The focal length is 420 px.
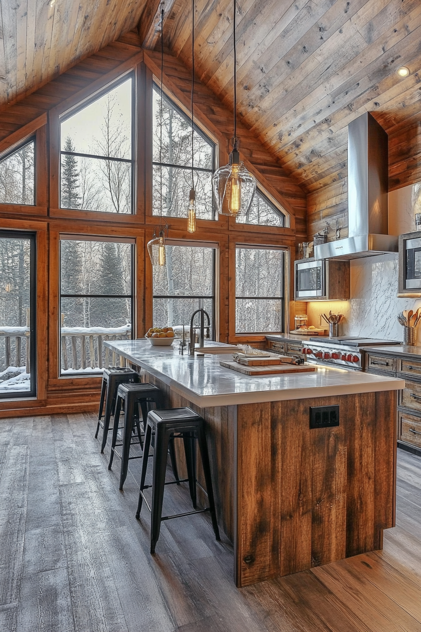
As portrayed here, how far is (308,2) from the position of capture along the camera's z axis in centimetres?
407

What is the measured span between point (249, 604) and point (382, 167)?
447cm

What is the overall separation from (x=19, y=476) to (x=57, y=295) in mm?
2446

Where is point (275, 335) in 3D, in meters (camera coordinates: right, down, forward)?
(0.91, 0.28, 5.94)

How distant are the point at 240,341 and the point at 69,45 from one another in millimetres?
4103

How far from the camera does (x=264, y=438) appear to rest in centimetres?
198

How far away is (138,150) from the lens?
550cm

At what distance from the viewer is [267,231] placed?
613 cm

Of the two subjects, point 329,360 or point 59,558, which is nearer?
point 59,558

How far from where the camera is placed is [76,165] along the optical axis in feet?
17.4

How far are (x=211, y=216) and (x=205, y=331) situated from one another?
160 cm

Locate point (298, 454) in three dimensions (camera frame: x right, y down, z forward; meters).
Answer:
(0.43, 0.67, 2.05)

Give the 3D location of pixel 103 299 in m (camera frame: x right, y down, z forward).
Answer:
(-1.36, -0.21, 5.39)

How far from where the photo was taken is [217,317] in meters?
5.91

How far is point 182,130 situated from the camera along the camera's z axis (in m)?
5.85

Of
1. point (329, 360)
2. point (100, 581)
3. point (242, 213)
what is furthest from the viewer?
point (329, 360)

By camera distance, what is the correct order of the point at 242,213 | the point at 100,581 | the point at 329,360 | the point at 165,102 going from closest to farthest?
the point at 100,581 → the point at 242,213 → the point at 329,360 → the point at 165,102

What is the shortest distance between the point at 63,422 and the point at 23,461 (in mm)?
1242

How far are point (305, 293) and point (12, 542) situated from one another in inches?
180

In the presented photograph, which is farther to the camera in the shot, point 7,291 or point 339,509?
point 7,291

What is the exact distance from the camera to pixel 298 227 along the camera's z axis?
6355 millimetres

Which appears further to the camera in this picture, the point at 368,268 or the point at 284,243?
the point at 284,243

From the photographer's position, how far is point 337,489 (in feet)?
7.02
